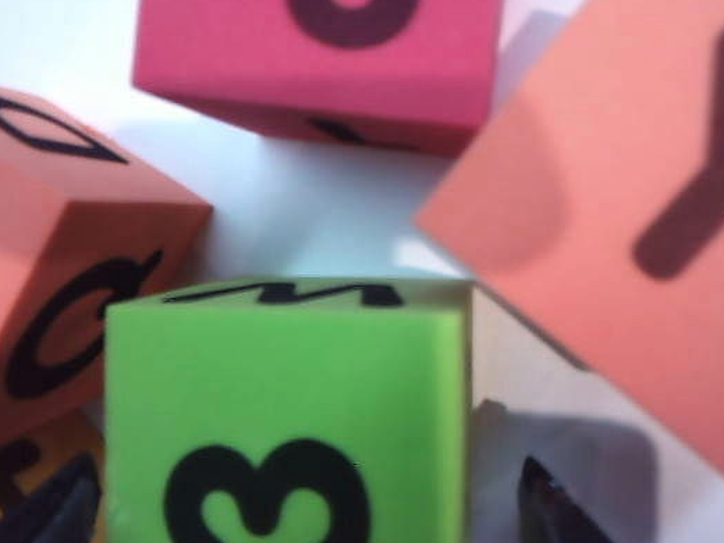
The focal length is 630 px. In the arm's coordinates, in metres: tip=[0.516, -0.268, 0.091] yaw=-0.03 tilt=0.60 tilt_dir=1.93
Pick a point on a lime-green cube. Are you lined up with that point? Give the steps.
Lime-green cube: at (287, 426)
Going straight down, the gripper lands at: (303, 480)
Gap right in the picture ≈ 0.001 m
Gap up in the picture ≈ 0.010 m
Picture right, in the arm's axes = (cos(yaw), sin(yaw)) = (cos(-0.03), sin(-0.03)) = (1.000, -0.030)
Picture up, in the arm's axes = (-sin(yaw), cos(yaw)) = (0.030, 1.000)
Move = gap right * picture right + gap up * picture up = 0.001 * (1.000, -0.030) + 0.010 * (0.030, 1.000) = (0.001, 0.010) m
Target = tip + move = (0.516, -0.268) + (0.001, 0.010) = (0.517, -0.258) m
Length of the move = sqrt(0.001^2 + 0.010^2) = 0.010 m
Lined up (within 0.02 m)? 0.010 < 0.02, so yes
